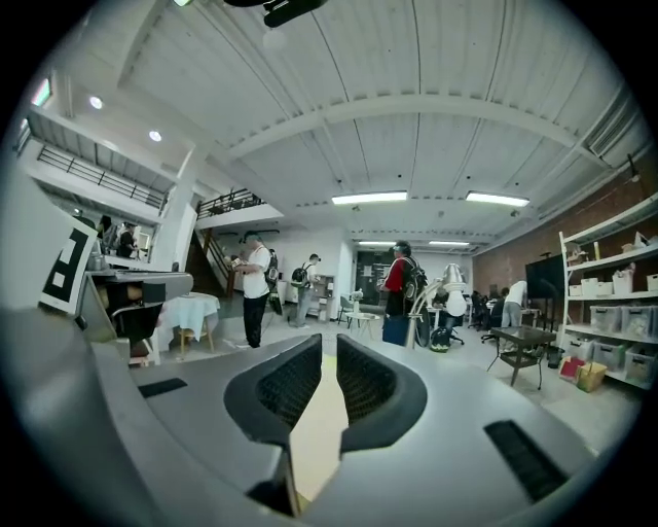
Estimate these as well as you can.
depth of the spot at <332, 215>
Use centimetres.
The camera sees the spot at <332, 215> at a depth of 404.9 cm.
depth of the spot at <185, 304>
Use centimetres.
The camera sees the spot at <185, 304> at a depth of 128.4 cm.
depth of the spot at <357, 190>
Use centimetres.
The camera sees the spot at <357, 190> at a depth of 280.9 cm.
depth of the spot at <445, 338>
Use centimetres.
The camera sees the spot at <445, 338> at a depth of 219.1 cm.
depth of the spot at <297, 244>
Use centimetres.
The camera sees the spot at <297, 244> at a depth of 499.5 cm.
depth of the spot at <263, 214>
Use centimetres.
The camera sees the spot at <263, 214> at a depth of 400.3 cm.
